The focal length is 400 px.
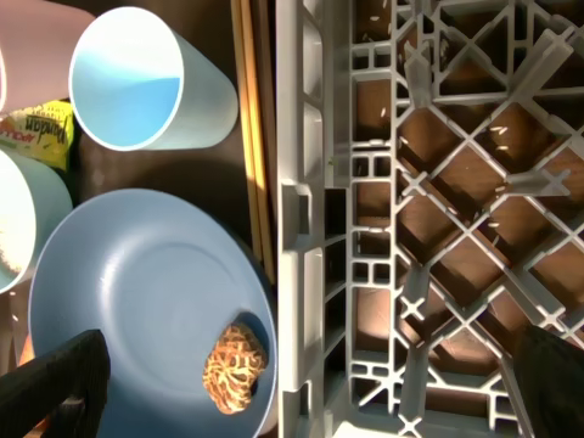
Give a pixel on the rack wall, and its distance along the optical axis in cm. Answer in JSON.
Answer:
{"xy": [301, 243], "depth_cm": 18.8}

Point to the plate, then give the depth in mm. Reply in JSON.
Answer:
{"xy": [138, 304], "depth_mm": 324}

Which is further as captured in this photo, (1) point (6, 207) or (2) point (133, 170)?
(1) point (6, 207)

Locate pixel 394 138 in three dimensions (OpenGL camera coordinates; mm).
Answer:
(63, 49, -237)

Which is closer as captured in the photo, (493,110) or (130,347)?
(493,110)

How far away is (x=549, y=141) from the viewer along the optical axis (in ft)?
0.718

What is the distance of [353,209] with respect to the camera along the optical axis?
9.96 inches

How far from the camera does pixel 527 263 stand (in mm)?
218

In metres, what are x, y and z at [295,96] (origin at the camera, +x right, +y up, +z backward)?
(0.002, 0.053, -0.172)

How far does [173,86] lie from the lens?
0.922 feet

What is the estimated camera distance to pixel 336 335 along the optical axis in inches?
9.68

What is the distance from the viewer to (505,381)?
3.63 inches

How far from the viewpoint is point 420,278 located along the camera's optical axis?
0.747 ft

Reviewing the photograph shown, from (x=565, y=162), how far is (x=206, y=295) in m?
0.253

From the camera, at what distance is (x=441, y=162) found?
234 mm

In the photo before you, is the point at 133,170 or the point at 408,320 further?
the point at 133,170

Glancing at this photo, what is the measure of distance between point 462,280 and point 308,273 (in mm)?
111

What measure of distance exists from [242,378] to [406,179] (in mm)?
172

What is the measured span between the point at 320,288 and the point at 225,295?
0.113 meters
